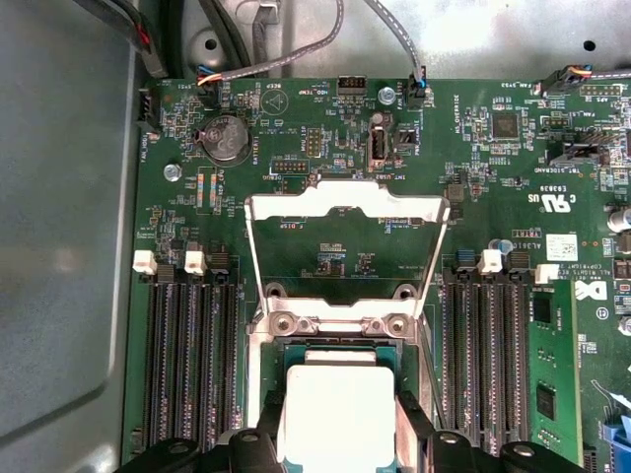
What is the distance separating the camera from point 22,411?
0.369 ft

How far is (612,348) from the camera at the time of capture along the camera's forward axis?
161 mm

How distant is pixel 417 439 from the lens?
0.371ft

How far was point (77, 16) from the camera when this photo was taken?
135 mm

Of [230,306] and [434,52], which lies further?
[434,52]

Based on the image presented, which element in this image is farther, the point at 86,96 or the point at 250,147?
the point at 250,147

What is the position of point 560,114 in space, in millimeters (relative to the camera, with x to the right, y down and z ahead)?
(108, -56, 170)

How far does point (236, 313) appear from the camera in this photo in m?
0.165

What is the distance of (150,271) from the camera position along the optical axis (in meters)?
0.153

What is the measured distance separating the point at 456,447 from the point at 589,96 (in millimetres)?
163

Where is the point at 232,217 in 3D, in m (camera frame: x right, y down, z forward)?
(-0.037, -0.010, 0.170)

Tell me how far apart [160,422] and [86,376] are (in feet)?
0.121

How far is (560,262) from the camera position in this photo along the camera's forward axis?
16.5cm

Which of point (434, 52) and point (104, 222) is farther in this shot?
point (434, 52)

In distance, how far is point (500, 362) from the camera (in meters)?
0.158

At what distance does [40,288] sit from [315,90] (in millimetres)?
131

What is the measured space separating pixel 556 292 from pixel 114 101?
187mm

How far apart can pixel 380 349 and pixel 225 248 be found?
78 mm

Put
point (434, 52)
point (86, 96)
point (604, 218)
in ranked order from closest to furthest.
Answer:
1. point (86, 96)
2. point (604, 218)
3. point (434, 52)

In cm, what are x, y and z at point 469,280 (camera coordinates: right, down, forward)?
(6.2, 1.6, 15.6)

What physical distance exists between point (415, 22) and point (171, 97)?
0.124 meters

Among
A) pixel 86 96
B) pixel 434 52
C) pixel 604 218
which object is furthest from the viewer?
pixel 434 52

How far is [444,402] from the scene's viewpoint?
15.9 centimetres
